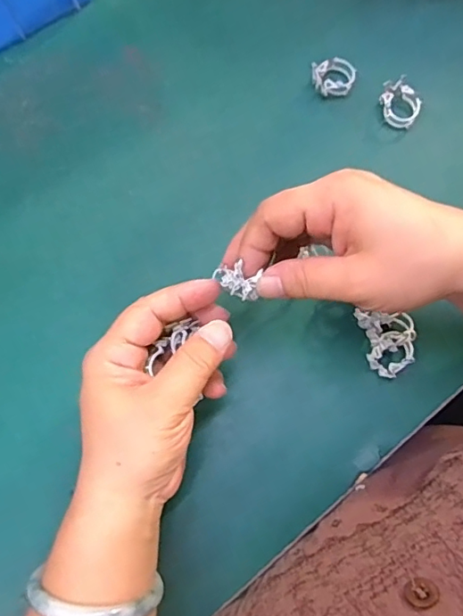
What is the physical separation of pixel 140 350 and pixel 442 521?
16.6 centimetres

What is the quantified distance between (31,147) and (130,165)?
75 mm

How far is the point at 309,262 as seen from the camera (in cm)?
26.1

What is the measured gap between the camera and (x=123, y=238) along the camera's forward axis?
370mm

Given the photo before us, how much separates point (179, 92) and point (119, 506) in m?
0.299

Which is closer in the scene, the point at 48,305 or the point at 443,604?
the point at 443,604

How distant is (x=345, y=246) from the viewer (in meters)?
0.253

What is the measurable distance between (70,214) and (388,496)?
28.2 centimetres

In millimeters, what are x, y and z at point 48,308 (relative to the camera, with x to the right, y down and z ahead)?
(-123, 1, 355)

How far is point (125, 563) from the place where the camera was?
248mm

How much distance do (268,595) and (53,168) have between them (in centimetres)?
31.8

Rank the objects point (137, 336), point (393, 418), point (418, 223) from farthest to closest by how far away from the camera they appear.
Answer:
point (393, 418) > point (137, 336) > point (418, 223)

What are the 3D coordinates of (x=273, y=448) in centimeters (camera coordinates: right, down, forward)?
(2.7, 9.0, 32.4)

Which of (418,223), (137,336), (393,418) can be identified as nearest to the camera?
(418,223)

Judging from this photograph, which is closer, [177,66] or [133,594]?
[133,594]

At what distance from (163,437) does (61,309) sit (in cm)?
15.0

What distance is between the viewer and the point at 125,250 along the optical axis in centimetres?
36.6

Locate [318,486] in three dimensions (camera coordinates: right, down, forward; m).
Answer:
(0.054, 0.111, 0.315)

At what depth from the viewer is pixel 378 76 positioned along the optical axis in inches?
15.56

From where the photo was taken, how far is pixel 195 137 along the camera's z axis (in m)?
0.388

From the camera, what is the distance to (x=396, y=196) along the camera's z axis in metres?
0.240

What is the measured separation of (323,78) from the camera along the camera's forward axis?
1.257ft

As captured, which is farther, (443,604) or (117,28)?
(117,28)
